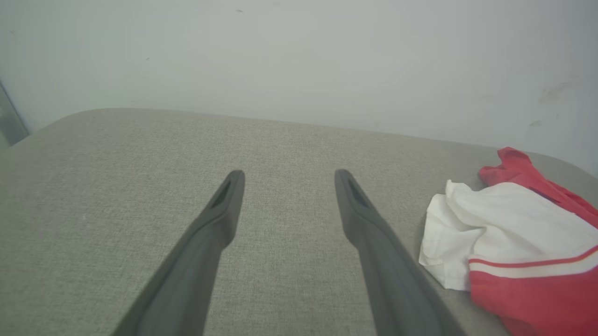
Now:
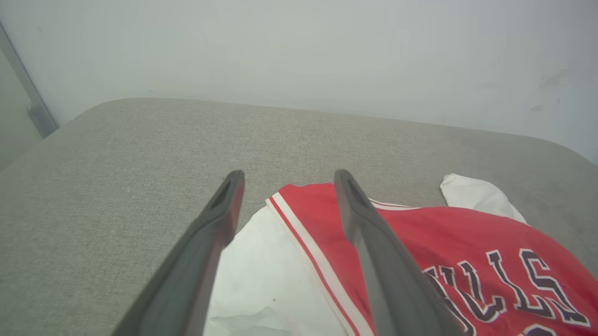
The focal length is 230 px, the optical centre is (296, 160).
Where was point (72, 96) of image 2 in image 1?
[47, 106]
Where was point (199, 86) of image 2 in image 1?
[185, 96]
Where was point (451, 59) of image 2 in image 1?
[450, 72]
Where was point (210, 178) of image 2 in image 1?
[186, 202]
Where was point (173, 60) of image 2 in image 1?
[157, 69]
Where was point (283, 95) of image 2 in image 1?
[276, 108]
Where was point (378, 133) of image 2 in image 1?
[379, 149]
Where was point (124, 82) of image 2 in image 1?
[104, 92]
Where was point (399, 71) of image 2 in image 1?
[397, 84]
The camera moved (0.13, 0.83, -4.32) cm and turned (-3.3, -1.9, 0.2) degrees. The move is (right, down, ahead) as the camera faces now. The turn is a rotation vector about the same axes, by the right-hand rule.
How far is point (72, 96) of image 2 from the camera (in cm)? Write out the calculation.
Same point in image 1: (47, 106)
Lens distortion: too large to triangulate
Depth by eye: about 62.2 cm
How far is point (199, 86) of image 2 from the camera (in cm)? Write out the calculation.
Same point in image 1: (185, 96)
Lens distortion: small
Without the rotation = (185, 96) rotated by (3.3, 1.9, -0.2) degrees = (192, 83)
Disparity in x = 192 - 199 = -7 px, too small to triangulate
Depth by eye: about 60.5 cm
